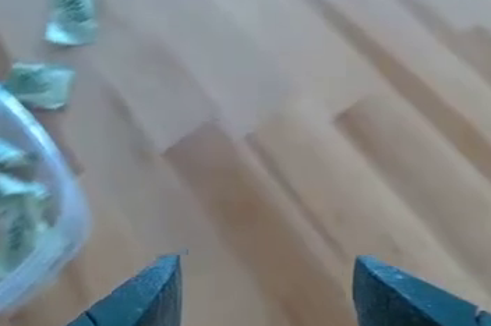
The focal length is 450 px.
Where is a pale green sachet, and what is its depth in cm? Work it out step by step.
Position in the image: (73, 27)
Edge pixels: (53, 7), (94, 7)
Apparent size = 94 - 53 = 41 px
Actual size ≈ 2.9 cm
Depth = focal length × actual size / apparent size = 450 × 2.9 / 41 = 31.8 cm
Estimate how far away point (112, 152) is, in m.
0.272
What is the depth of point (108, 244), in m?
0.254
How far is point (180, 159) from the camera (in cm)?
26.6
